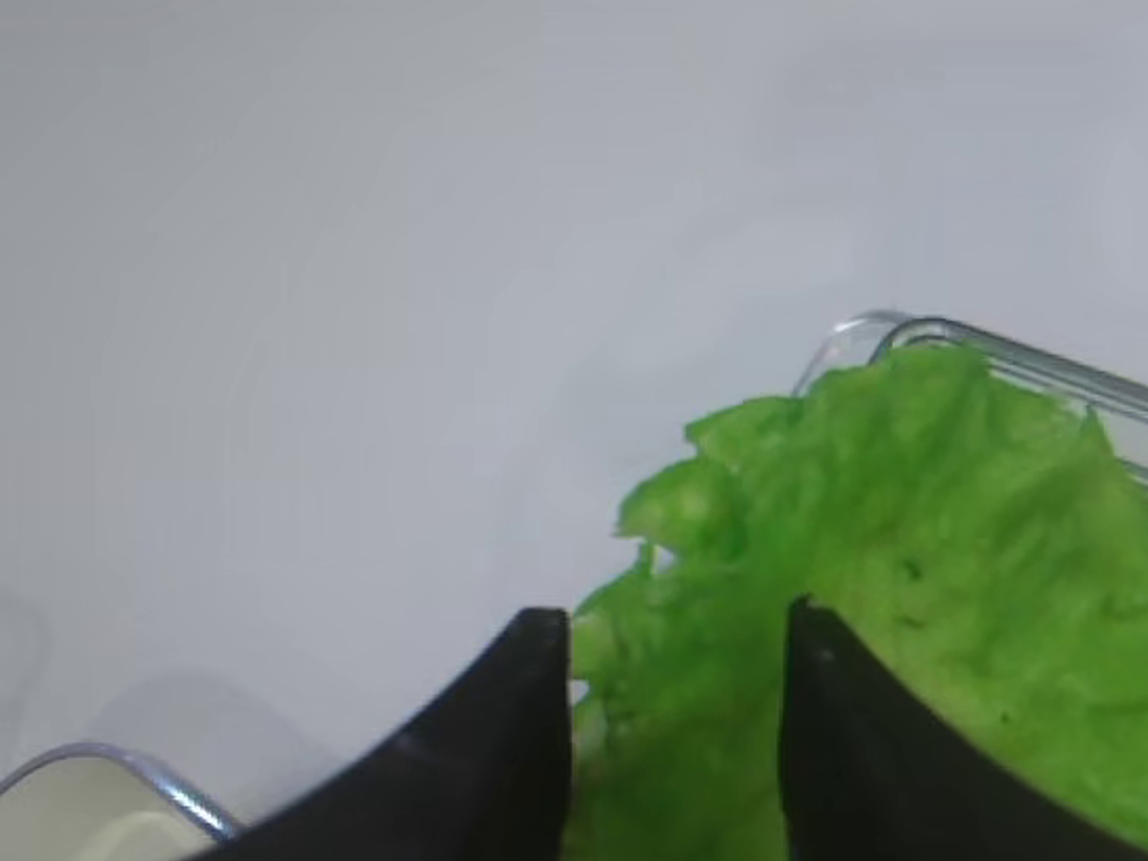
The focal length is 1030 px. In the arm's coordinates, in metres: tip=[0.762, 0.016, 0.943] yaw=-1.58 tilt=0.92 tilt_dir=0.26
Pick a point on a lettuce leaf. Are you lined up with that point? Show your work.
Lettuce leaf: at (1085, 632)
Where the gripper would land if it went straight down: (677, 685)
Error right in the picture ≈ 0.049 m
Error up in the picture ≈ 0.019 m
Picture right, in the arm's axes = (cos(yaw), sin(yaw)) = (cos(-1.58), sin(-1.58)) = (-0.009, -1.000)
Picture up, in the arm's axes = (-sin(yaw), cos(yaw)) = (1.000, -0.009)
Move = error right × picture right + error up × picture up = 0.049 × (-0.009, -1.000) + 0.019 × (1.000, -0.009) = (0.019, -0.049) m
New position = tip + move = (0.762, 0.016) + (0.019, -0.049) = (0.781, -0.033) m
Length of the move = √(0.019² + (-0.049)²) = 0.053 m
Lined up (within 0.02 m)? 0.053 ≥ 0.02, so no
